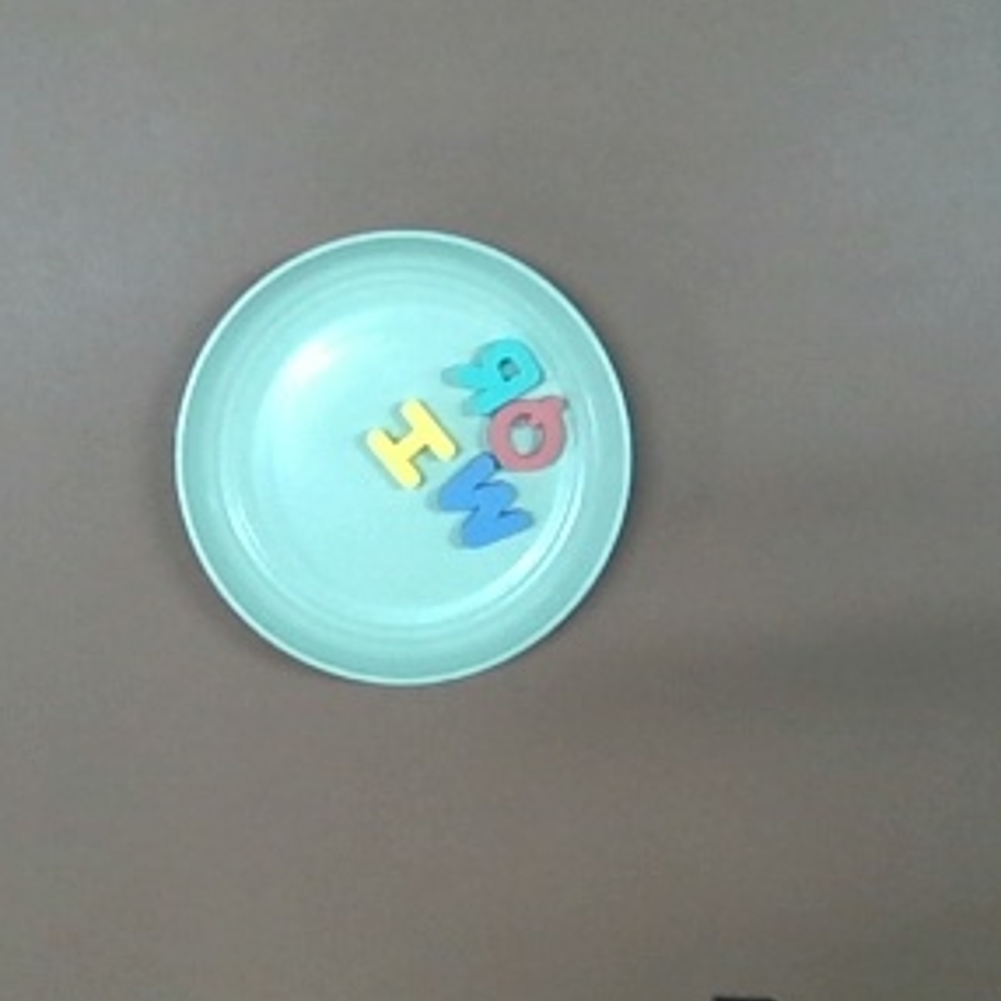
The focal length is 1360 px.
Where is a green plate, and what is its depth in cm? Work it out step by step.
Pixel: (281, 491)
Edge pixels: (176, 458), (631, 458)
Apparent size = 631 - 176 = 455 px
Physical size: about 20.0 cm
Distance from the camera = focal length * physical size / apparent size = 1360 * 20.0 / 455 = 59.8 cm
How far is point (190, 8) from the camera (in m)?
0.59
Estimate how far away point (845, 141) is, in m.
0.60
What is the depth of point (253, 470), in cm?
61.6
